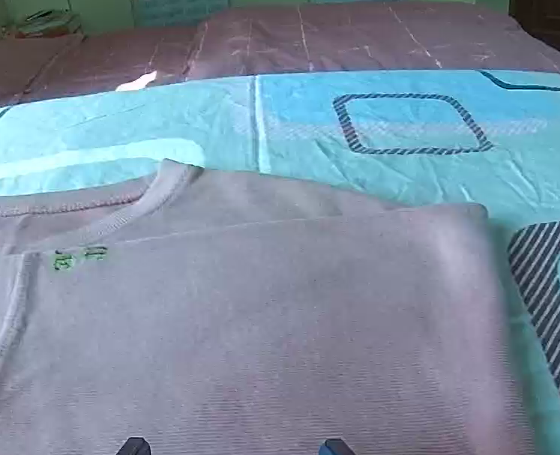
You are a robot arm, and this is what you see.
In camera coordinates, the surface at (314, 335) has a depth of 23.5 cm.
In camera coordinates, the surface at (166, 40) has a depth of 172.1 cm.
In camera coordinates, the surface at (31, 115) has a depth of 49.1 cm.
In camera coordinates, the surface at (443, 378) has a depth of 21.4 cm.
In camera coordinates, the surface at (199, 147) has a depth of 40.3 cm.
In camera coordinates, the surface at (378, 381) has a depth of 21.4 cm.
